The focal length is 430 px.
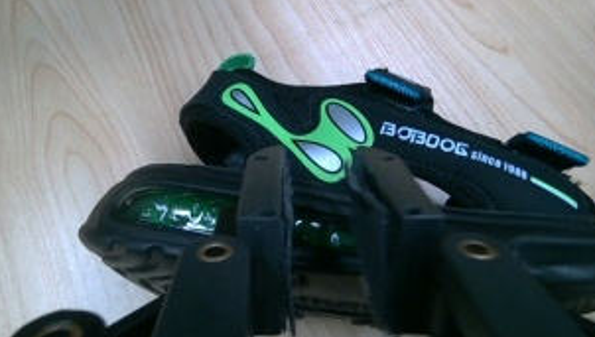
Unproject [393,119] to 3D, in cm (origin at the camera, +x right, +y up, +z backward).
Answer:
(2.5, 1.3, -11.3)

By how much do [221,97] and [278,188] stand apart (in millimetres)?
61

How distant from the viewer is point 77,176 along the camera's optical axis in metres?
0.186

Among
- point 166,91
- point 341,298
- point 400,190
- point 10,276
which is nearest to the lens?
point 400,190

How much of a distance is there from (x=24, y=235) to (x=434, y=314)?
170 mm

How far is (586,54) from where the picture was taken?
0.239 meters

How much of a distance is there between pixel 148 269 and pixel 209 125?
52 mm

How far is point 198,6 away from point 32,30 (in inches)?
3.30

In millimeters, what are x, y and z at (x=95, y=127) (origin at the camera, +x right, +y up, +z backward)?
(-94, 19, -195)

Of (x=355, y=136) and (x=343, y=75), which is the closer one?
(x=355, y=136)

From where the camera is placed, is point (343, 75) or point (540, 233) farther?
point (343, 75)

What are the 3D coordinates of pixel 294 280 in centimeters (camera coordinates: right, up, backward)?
(-0.1, -2.5, -9.7)

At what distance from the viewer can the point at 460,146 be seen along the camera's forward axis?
10.4 centimetres

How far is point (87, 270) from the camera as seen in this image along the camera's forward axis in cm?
17.3

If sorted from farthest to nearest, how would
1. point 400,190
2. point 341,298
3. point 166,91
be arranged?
point 166,91 → point 341,298 → point 400,190

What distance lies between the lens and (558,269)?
0.276ft

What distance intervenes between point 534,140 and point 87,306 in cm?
16.6

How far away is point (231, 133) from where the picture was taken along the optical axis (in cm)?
12.6

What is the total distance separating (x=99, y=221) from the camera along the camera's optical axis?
9.9 centimetres

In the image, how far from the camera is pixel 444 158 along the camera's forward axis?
10.3 centimetres

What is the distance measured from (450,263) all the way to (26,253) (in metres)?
0.173

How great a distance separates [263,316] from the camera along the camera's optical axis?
0.242 ft

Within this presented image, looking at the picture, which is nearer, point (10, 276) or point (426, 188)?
point (426, 188)
